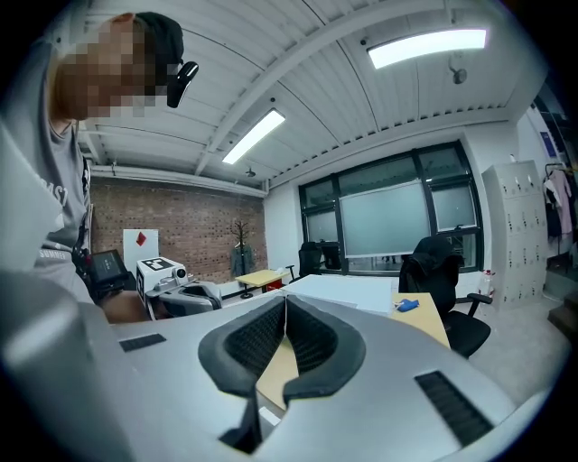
Input: Can you tell how far the point at column 253, row 172 is from the camera in metres?
Output: 2.43 meters from the camera.
Input: what depth is the point at column 330, row 235 at
[metres]
Output: Around 3.00 meters.
Input: I'd like the distance from the camera to the point at column 321, row 124. [metres]
Output: It's 1.79 meters away.
